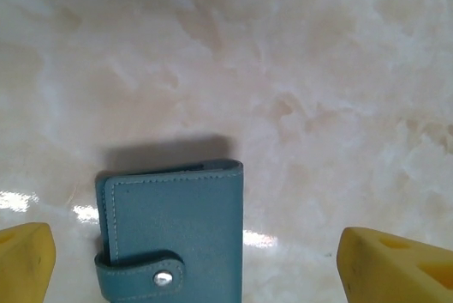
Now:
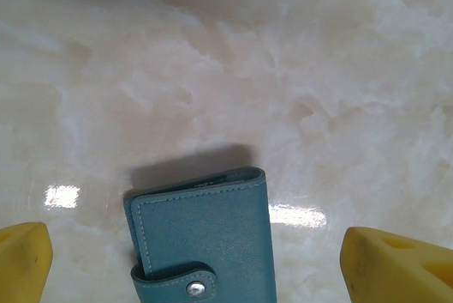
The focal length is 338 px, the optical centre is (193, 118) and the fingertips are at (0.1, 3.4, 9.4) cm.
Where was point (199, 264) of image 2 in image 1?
[169, 253]
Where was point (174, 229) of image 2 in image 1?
[146, 214]
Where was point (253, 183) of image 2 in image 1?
[231, 172]
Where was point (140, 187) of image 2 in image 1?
[114, 169]
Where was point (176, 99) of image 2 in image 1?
[162, 81]
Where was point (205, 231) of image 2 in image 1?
[179, 218]
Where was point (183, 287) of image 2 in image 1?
[150, 276]
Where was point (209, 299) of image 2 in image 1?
[175, 290]
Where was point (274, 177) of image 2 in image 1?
[249, 172]
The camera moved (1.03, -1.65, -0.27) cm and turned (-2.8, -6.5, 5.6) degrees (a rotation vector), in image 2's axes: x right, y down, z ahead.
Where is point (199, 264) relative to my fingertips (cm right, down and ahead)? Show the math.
Same point in image 1: (169, 253)
Lens distortion: small
Without the rotation = (169, 253) rotated by (2.8, 6.5, -5.6) degrees = (220, 234)
Disparity in y = 234 − 264 = -30 px
Pixels from centre = 234 − 118 = 116 px
Depth = (focal length × move down − pixels from centre × move ahead) ÷ disparity = (338 × (-1.65) − 116 × (-0.27)) ÷ (-30) = (-557.7 − (-31.32)) ÷ (-30) = -526.38 ÷ (-30) = 17.5 cm
Right of the camera = (x − centre x) × depth ÷ focal length = (199 − 193) × 17.5 ÷ 338 = 0.3 cm
Down from the camera = (y − centre y) × depth ÷ focal length = (264 − 118) × 17.5 ÷ 338 = 7.6 cm
From the fingertips = (right, down, depth) − fingertips = (0.3, 7.6, 17.5) − (0.1, 3.4, 9.4) = (0.2, 4.2, 8.1) cm
Would the fingertips close on that exact spot? no
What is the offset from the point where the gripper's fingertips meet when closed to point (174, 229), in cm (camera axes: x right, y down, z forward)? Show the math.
Same point in image 1: (146, 214)
Lens distortion: small
Without the rotation = (146, 214) rotated by (2.8, 6.5, -5.6) degrees = (194, 198)
Disparity in y = 198 − 229 = -31 px
Pixels from centre = 198 − 118 = 80 px
Depth = (focal length × move down − pixels from centre × move ahead) ÷ disparity = (338 × (-1.65) − 80 × (-0.27)) ÷ (-31) = (-557.7 − (-21.6)) ÷ (-31) = -536.1 ÷ (-31) = 17.3 cm
Right of the camera = (x − centre x) × depth ÷ focal length = (174 − 193) × 17.3 ÷ 338 = -1.0 cm
Down from the camera = (y − centre y) × depth ÷ focal length = (229 − 118) × 17.3 ÷ 338 = 5.7 cm
From the fingertips = (right, down, depth) − fingertips = (-1.0, 5.7, 17.3) − (0.1, 3.4, 9.4) = (-1.1, 2.3, 7.9) cm
Would the fingertips close on that exact spot? no
